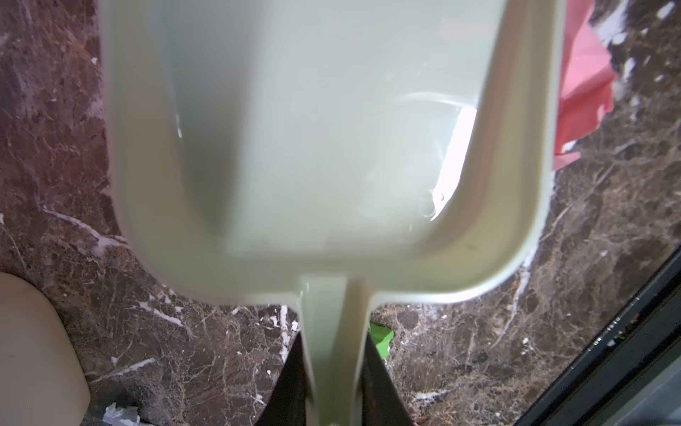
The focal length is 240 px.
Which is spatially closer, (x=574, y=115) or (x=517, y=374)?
(x=574, y=115)

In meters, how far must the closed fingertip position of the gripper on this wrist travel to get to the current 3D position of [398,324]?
0.111

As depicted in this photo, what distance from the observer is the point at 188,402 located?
0.237 m

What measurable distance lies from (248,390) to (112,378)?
0.139 m

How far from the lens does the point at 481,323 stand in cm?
17.9

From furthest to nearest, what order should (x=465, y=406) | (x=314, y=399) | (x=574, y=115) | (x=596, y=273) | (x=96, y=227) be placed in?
(x=465, y=406) → (x=96, y=227) → (x=596, y=273) → (x=574, y=115) → (x=314, y=399)

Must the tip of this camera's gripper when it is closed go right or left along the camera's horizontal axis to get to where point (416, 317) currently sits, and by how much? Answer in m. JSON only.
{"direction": "right", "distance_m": 0.064}

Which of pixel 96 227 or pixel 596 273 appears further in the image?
pixel 96 227

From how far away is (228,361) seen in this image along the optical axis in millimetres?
214

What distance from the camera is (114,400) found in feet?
0.807

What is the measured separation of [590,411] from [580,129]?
0.227 meters

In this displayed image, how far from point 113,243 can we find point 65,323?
4.26 inches

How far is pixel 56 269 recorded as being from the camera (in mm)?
196

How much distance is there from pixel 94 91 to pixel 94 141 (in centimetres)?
3.0

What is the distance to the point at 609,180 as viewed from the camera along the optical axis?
0.140 metres

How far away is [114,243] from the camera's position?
0.602ft

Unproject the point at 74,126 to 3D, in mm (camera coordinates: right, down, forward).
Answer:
(-170, -49, 156)

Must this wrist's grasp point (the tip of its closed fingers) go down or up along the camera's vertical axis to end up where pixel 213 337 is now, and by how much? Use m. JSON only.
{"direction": "down", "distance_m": 0.055}

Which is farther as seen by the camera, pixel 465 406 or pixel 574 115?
pixel 465 406

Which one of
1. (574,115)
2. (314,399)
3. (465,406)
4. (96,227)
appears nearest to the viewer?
(314,399)

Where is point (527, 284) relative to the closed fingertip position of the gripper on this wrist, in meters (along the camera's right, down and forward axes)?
(0.136, 0.001, 0.072)

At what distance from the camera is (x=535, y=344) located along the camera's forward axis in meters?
0.182

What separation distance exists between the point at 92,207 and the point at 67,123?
0.180ft

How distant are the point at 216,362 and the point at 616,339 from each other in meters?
0.319

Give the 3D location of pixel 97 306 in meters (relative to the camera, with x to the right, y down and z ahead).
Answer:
(-0.204, 0.081, 0.206)

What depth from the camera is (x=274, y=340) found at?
0.201m

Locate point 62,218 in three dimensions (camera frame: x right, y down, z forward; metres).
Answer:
(-0.205, 0.009, 0.180)
